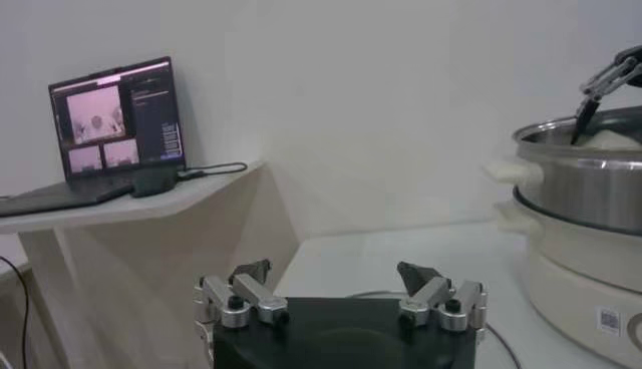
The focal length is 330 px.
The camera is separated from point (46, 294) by 78.3 centimeters.
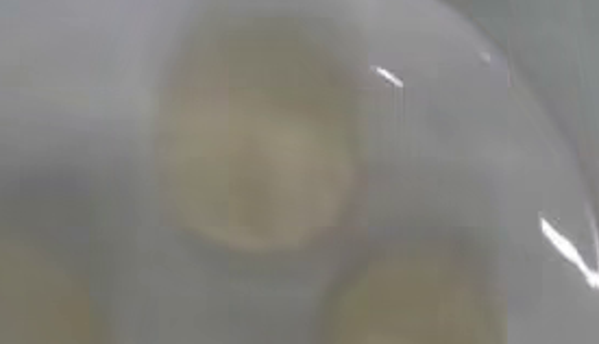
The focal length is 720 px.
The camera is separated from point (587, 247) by 30.2 centimeters.
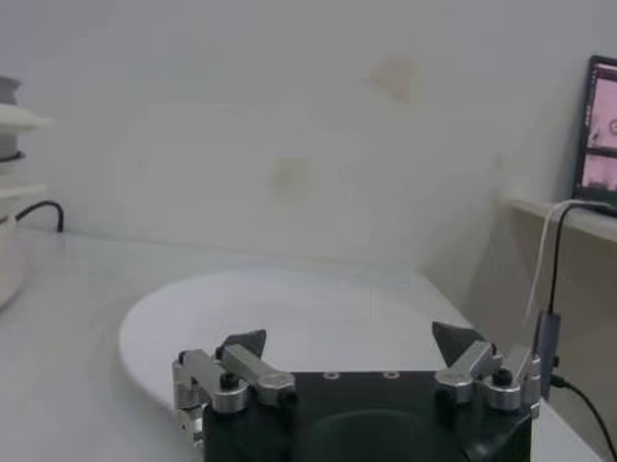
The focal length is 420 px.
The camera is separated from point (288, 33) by 65.5 centimeters.
